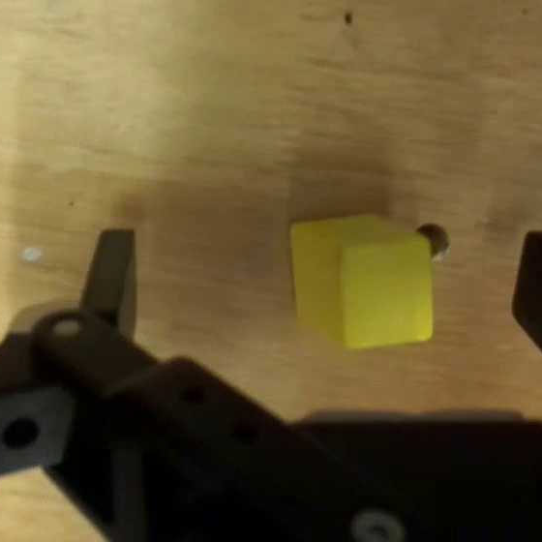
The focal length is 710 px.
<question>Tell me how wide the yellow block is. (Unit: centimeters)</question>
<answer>around 3.4 cm</answer>
